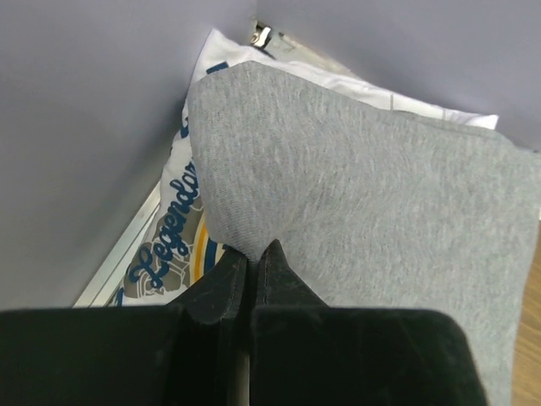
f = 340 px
(1) Camera distance of the point at (262, 221)?
(A) 133 mm
(B) 274 mm
Solution: (A) 133 mm
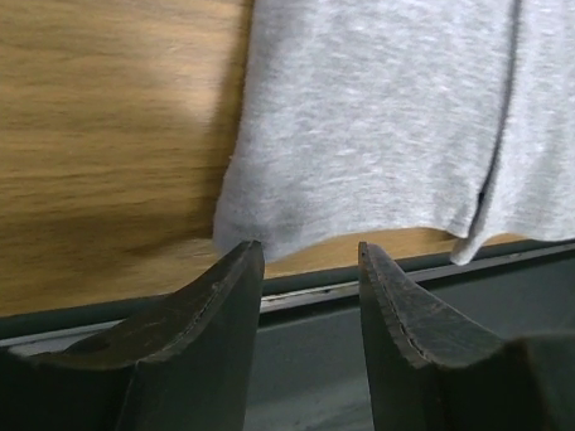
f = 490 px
(2) Camera distance of the point at (302, 6)?
(A) 251 mm
(B) 144 mm
(C) 83 mm
Solution: (B) 144 mm
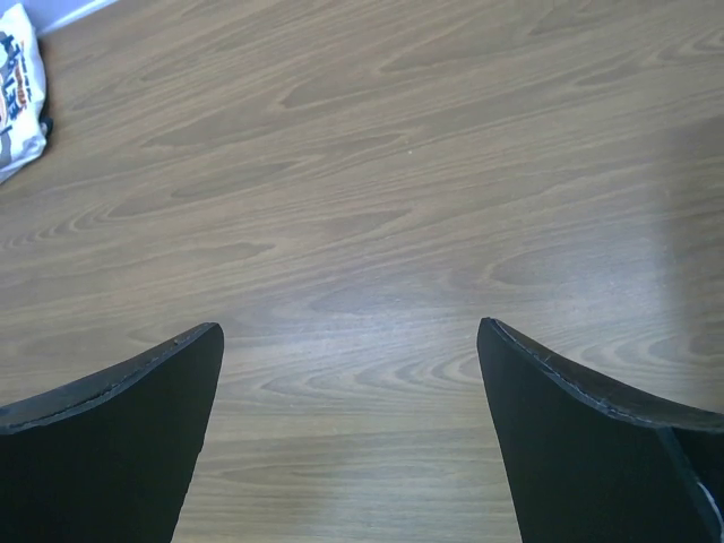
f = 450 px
(3) Camera distance of the point at (128, 296)?
(A) 260 mm
(B) 141 mm
(C) 480 mm
Solution: (C) 480 mm
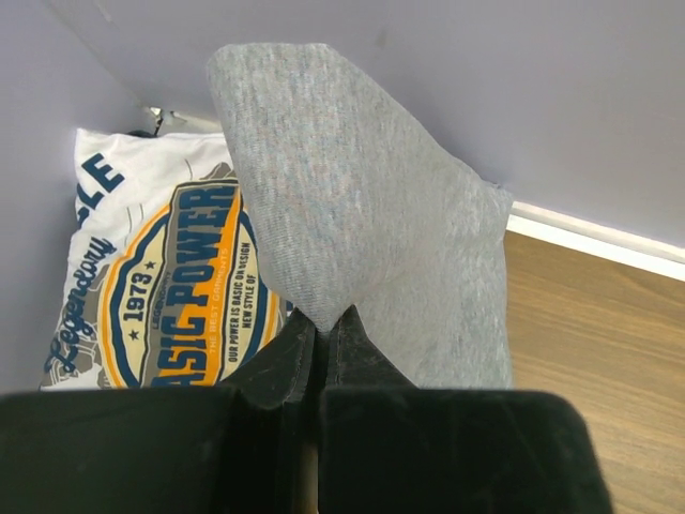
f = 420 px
(4) Camera distance of the point at (591, 203)?
(A) 136 mm
(B) 67 mm
(C) 274 mm
Solution: (C) 274 mm
